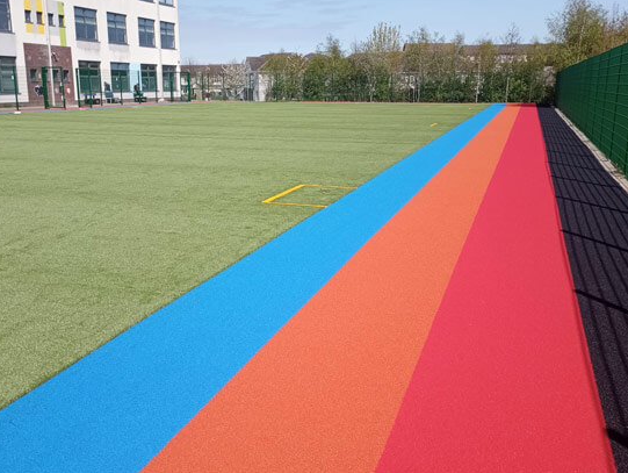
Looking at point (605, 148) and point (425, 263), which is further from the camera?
point (605, 148)

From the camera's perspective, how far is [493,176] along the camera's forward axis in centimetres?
1259

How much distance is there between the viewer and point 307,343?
182 inches

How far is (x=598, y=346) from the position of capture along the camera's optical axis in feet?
15.4

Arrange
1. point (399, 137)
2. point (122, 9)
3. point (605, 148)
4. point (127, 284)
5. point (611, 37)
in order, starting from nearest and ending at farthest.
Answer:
point (127, 284), point (605, 148), point (399, 137), point (611, 37), point (122, 9)

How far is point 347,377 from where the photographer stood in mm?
4138

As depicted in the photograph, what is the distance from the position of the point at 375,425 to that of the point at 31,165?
1194 cm

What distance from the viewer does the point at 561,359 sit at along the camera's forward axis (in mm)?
4467

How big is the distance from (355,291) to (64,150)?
1273cm

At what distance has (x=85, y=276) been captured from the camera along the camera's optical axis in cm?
599

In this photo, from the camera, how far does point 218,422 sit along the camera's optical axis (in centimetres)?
354

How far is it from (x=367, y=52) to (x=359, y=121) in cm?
3495

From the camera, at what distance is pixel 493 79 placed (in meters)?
50.9

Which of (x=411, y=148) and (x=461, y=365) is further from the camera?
(x=411, y=148)

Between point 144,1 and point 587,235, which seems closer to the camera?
point 587,235

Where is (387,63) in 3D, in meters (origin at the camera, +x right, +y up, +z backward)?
(6.55, 15.59, -59.30)

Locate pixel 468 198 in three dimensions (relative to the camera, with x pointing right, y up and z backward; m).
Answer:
(2.40, 0.60, -10.29)

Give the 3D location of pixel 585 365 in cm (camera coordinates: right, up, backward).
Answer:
(179, -85, -439)

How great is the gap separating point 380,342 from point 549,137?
59.2 ft

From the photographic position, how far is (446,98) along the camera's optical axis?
53.4m

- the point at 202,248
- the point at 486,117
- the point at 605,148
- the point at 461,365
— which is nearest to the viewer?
the point at 461,365

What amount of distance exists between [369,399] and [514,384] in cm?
95

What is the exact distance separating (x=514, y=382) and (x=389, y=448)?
1163mm
